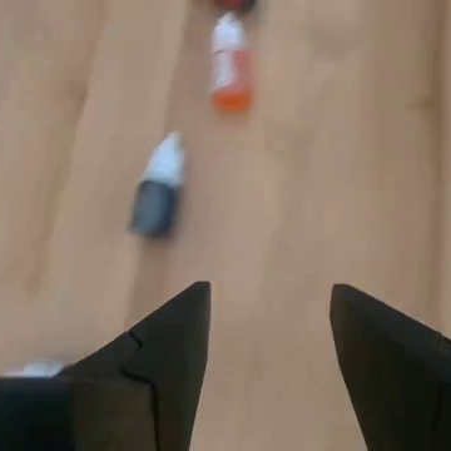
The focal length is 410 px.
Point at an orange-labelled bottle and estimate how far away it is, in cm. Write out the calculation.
Position in the image: (232, 77)
Endpoints: (212, 61), (249, 61)
Size in pixels = 249 − 212 = 37 px
Actual size ≈ 1.9 cm
Depth = focal length × actual size / size in pixels = 410 × 1.9 / 37 = 21.1 cm
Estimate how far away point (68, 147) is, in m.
0.208
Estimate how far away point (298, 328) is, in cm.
18.0
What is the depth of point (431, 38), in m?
0.210
